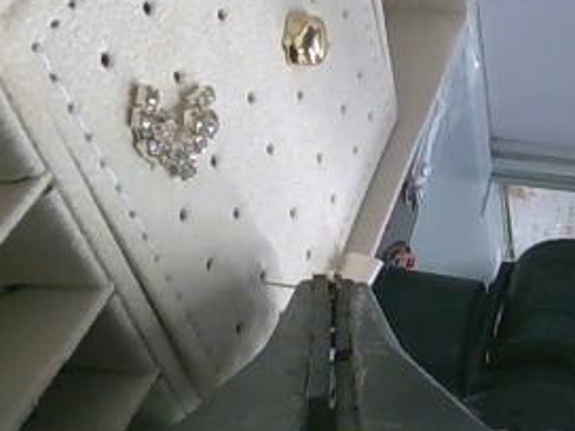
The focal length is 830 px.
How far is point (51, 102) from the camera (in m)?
0.096
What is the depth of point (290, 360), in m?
0.102
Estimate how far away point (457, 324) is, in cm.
40.2
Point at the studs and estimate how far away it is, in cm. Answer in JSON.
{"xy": [303, 39], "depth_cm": 15.8}
